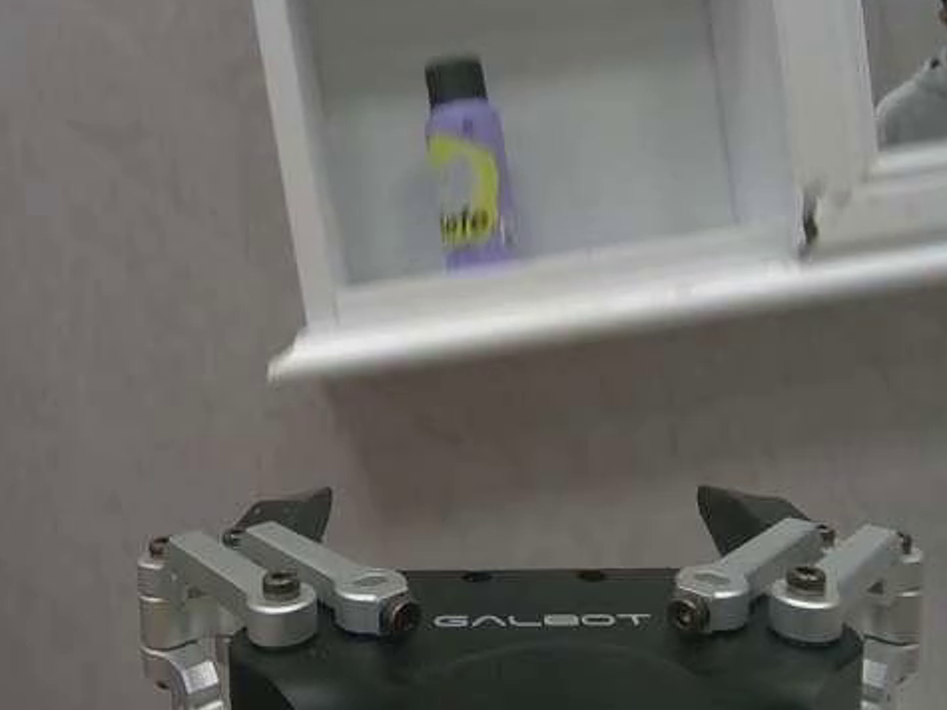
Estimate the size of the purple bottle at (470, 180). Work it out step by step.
Physical size ~ 11.8 cm
Endpoints: (453, 59), (483, 265)
Apparent size = sqrt((483 - 453)**2 + (265 - 59)**2) = 208 px
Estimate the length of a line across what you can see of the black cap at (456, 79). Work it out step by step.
Physical size ~ 3.3 cm
Endpoints: (426, 84), (484, 75)
Apparent size = sqrt((484 - 426)**2 + (84 - 75)**2) = 59 px
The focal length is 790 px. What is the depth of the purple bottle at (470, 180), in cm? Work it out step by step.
Depth = focal length * physical size / apparent size = 790 * 11.8 / 208 = 44.8 cm
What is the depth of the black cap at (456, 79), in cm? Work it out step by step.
Depth = focal length * physical size / apparent size = 790 * 3.3 / 59 = 44.2 cm
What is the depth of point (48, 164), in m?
0.52
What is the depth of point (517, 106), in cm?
52.9
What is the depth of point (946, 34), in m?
0.47
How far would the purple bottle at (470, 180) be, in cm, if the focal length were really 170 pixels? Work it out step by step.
Depth = focal length * physical size / apparent size = 170 * 11.8 / 208 = 9.6 cm
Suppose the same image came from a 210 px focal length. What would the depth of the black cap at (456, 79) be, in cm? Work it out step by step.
Depth = focal length * physical size / apparent size = 210 * 3.3 / 59 = 11.7 cm
